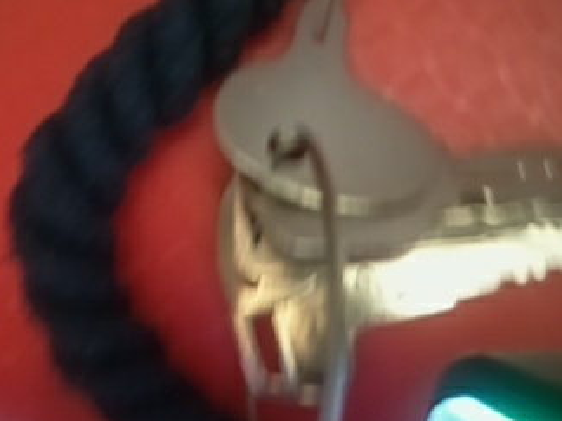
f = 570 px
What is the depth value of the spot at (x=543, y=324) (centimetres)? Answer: 9.8 cm
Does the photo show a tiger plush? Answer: No
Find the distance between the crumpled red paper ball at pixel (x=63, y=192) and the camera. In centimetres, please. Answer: No crumpled red paper ball in view, so I can't say.
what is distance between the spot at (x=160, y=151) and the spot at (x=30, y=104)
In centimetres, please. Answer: 2.9 cm
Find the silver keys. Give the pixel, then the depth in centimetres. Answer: (x=387, y=208), 9.0 cm
